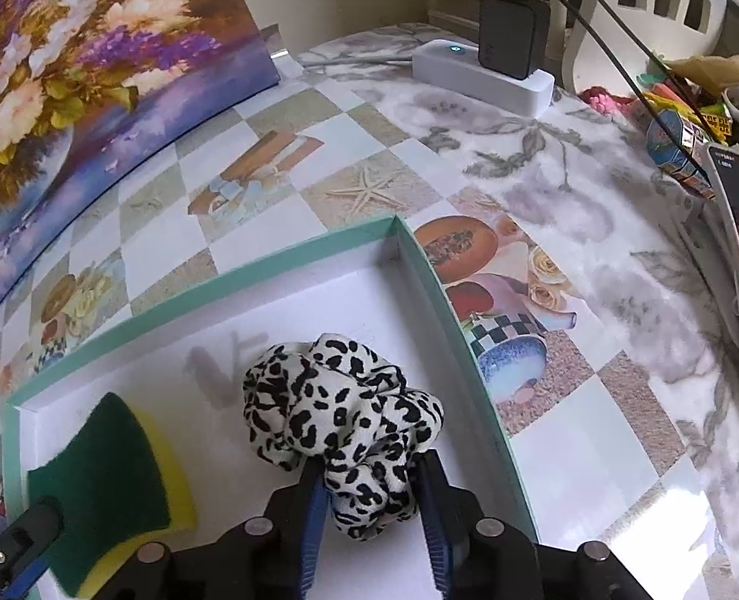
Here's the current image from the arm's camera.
**Question:** Who is nearer to the camera, the surface at (547, 118) or the surface at (239, 295)? Reply in plain English.
**Answer:** Looking at the surface at (547, 118) and the surface at (239, 295), the camera sits closer to the surface at (239, 295).

**Question:** What depth would a depth sensor at the camera report for the surface at (499, 455) in m? Reply in plain English.
**Answer:** The range from the camera to the surface at (499, 455) is 0.111 m.

**Question:** So is the surface at (203, 366) further from the camera than 0.1 m, would you say?
**Answer:** yes

